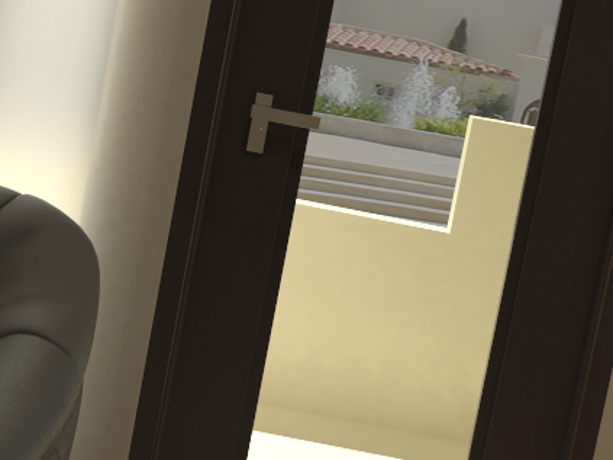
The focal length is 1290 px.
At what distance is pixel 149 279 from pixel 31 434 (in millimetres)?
849

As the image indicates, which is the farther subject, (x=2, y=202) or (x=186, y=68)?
(x=186, y=68)

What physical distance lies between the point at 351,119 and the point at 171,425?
796 mm

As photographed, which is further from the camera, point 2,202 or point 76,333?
point 2,202

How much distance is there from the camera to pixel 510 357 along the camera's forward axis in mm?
2891

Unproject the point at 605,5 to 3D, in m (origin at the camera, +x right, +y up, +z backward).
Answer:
(0.64, 0.49, -2.76)

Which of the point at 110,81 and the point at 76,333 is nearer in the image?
the point at 76,333

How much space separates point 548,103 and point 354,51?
1.44ft

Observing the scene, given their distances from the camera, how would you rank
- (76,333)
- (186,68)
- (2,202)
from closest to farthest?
(76,333) < (2,202) < (186,68)

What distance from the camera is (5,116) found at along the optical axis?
278cm

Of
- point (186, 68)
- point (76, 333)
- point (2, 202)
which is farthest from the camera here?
point (186, 68)

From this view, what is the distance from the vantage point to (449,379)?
2937 millimetres

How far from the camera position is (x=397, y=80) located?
2.82 m

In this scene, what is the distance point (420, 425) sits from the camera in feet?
9.69

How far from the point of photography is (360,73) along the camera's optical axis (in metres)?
2.82

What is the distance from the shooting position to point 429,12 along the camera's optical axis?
2799 mm

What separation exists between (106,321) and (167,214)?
28cm

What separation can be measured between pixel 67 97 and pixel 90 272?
430mm

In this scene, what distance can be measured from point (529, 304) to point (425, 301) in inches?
9.0

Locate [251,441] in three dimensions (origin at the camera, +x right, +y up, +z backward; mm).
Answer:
(-126, -477, -2967)

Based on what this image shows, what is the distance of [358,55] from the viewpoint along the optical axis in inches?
111

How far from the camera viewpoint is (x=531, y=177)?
2.84 metres

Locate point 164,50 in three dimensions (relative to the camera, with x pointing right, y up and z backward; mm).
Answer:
(-307, 388, -2747)
